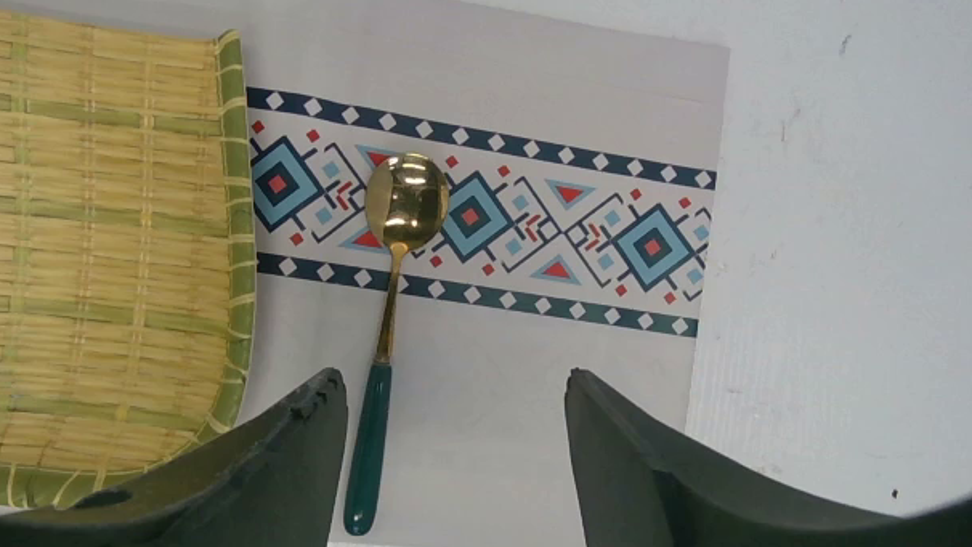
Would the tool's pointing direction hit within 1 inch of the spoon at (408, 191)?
No.

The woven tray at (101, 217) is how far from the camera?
Approx. 11.2 inches.

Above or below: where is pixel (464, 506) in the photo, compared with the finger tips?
Below.

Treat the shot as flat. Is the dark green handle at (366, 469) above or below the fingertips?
Below.

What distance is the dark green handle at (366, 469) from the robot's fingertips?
Approx. 6.8 inches.

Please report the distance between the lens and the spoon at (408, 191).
Approx. 11.3 inches.

